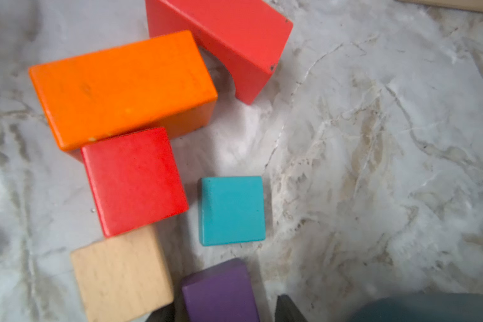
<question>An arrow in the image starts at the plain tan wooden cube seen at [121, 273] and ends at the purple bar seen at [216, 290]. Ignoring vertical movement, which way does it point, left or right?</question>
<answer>right</answer>
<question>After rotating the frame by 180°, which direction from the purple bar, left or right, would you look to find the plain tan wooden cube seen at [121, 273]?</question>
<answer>right</answer>
